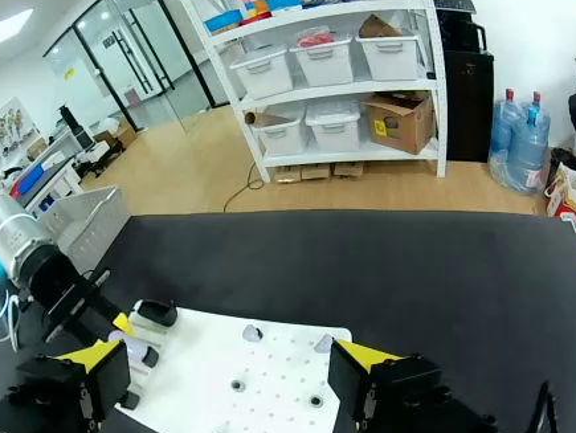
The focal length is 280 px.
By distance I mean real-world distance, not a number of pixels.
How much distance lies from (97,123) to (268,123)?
12.165 feet

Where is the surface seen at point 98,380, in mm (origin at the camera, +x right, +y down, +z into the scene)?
(-58, 51, 62)

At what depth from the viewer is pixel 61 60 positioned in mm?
2959

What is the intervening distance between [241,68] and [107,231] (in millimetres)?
1142

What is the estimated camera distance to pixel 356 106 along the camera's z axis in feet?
4.828

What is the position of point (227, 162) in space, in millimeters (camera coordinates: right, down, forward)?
(-492, -456, 2257)

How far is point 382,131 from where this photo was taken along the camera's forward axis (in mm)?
1477

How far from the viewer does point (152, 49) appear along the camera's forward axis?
9.275ft

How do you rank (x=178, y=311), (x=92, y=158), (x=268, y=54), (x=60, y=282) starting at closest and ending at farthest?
1. (x=60, y=282)
2. (x=178, y=311)
3. (x=268, y=54)
4. (x=92, y=158)

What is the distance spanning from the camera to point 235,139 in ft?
8.317

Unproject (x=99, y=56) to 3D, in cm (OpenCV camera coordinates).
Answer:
(-264.6, -256.7, 301.8)

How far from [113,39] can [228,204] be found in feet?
11.091

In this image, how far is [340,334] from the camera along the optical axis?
260 mm

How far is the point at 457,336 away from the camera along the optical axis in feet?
0.745

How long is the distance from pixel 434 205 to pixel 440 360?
1320 mm

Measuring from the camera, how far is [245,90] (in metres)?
1.538

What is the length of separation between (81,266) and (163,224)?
0.187m

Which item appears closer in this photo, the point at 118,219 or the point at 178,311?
the point at 178,311

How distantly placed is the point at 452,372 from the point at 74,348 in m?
0.520

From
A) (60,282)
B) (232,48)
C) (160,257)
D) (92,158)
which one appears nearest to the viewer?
(60,282)

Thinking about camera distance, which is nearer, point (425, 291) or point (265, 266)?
point (425, 291)

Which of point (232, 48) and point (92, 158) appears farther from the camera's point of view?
point (92, 158)

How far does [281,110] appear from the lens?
1.668m
